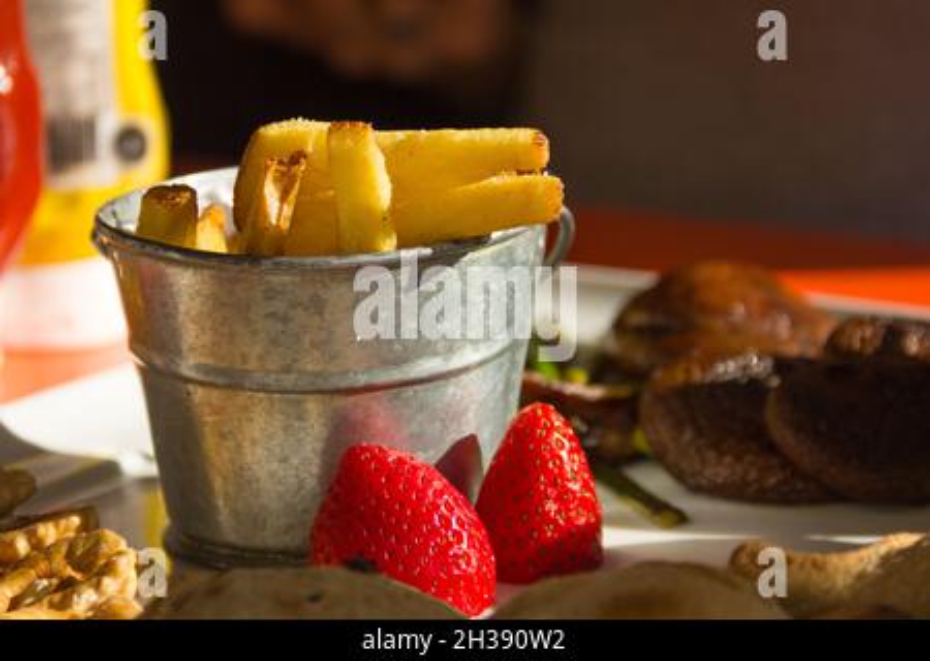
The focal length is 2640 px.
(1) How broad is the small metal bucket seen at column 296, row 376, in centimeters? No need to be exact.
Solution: The small metal bucket seen at column 296, row 376 has a width of 8cm.
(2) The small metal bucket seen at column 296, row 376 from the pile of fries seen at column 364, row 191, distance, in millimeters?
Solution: From the small metal bucket seen at column 296, row 376 to the pile of fries seen at column 364, row 191 it is 44mm.
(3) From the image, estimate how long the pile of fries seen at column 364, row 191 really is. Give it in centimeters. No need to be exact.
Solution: In the real world, the longest dimension of the pile of fries seen at column 364, row 191 is about 8cm.
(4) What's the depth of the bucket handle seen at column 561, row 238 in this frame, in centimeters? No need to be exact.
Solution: The distance from the camera to the bucket handle seen at column 561, row 238 is 59cm.
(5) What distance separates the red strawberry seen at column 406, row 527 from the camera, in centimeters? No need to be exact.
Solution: From the lens, the red strawberry seen at column 406, row 527 is about 50cm away.
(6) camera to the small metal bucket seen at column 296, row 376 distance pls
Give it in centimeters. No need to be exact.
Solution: In this image, the depth of the small metal bucket seen at column 296, row 376 is roughly 52cm.
